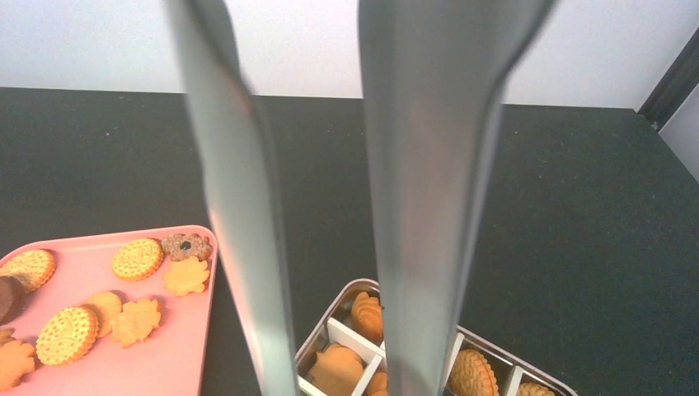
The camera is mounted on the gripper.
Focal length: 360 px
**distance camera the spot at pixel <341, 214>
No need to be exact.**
402 millimetres

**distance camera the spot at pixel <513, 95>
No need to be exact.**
579 millimetres

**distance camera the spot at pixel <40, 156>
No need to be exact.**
476 millimetres

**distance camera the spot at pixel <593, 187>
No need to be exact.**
426 millimetres

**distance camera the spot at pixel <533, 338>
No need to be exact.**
305 millimetres

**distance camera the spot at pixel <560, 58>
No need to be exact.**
526 millimetres

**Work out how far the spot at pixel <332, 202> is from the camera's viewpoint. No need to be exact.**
414 millimetres

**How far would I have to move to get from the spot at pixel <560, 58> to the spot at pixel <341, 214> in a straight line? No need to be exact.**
414 millimetres

